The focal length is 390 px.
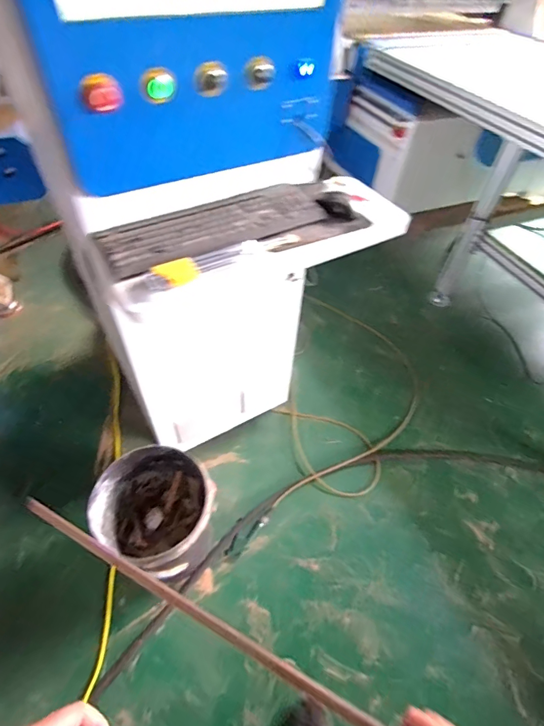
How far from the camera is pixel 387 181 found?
84.72 inches

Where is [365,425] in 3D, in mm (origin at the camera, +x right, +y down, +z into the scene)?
(400, 269, 1671)

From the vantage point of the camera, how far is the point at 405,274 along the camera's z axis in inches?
94.61

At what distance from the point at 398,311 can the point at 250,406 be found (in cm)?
112.0

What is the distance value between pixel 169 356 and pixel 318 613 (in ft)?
2.907

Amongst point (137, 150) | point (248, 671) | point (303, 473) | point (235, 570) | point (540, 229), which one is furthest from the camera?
point (540, 229)

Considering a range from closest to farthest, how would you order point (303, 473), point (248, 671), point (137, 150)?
1. point (137, 150)
2. point (248, 671)
3. point (303, 473)

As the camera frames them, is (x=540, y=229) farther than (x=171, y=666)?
Yes

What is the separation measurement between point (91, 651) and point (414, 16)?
122.43 inches

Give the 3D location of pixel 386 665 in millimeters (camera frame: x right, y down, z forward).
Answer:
(323, 852, 1100)

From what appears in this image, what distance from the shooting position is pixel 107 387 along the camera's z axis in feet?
5.442

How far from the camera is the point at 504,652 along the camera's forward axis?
111.3 cm

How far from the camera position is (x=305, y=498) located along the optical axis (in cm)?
135.8

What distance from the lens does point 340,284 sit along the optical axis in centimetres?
193.0

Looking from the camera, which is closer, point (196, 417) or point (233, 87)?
point (233, 87)

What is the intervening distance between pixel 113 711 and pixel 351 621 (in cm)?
67.8

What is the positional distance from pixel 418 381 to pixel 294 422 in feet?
1.791

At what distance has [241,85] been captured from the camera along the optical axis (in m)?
0.644

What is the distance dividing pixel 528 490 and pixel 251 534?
99.4 centimetres

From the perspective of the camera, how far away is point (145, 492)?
1.246 m

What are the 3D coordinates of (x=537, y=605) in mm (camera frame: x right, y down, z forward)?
(784, 715, 1151)

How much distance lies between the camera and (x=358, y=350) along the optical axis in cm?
176.2

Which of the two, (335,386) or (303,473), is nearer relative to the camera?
(303,473)
